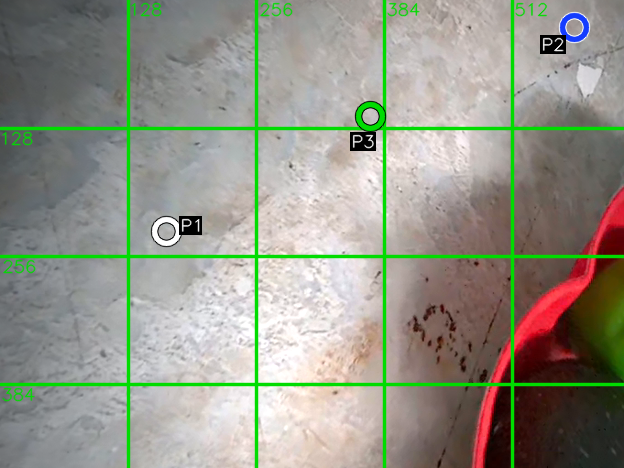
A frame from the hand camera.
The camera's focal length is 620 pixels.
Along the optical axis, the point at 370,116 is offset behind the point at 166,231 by 29 mm.
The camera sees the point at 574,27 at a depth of 263 mm.
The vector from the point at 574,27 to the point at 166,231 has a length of 197 mm.
